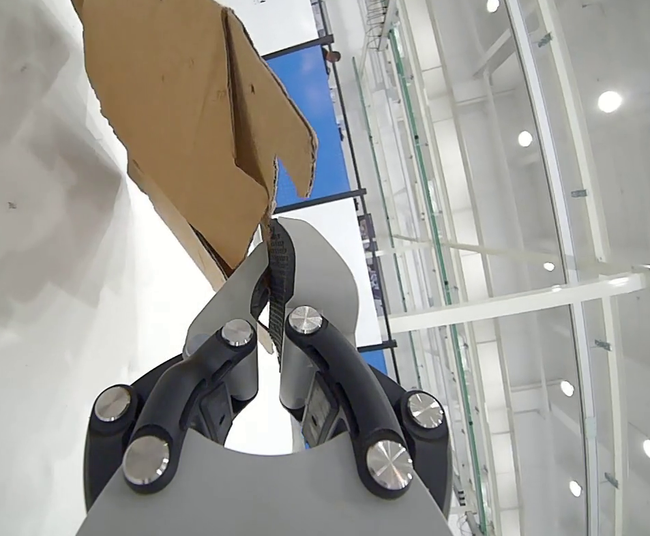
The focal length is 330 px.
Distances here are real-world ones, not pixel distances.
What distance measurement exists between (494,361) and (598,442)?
164.2 centimetres

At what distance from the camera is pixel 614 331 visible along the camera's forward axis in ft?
12.17

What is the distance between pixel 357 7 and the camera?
4.91 m

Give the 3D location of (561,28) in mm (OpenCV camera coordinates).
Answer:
(2652, -2664, 3614)

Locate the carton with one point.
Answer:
[171,92]

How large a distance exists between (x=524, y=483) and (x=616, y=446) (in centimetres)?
180.3

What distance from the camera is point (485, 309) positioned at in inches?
141.03

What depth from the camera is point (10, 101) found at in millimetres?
140

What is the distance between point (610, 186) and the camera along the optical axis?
3634 mm

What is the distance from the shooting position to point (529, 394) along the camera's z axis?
205.55 inches

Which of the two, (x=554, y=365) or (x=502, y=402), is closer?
(x=554, y=365)

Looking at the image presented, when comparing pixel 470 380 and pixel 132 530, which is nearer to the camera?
pixel 132 530

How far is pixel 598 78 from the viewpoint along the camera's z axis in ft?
11.36

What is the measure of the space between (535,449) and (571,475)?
58.5cm

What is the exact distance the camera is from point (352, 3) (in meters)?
4.88

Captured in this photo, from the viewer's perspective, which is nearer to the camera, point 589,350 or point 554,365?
point 589,350

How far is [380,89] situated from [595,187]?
10.850ft

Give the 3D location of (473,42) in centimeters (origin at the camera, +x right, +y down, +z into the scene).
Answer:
(220.9, -339.1, 488.3)
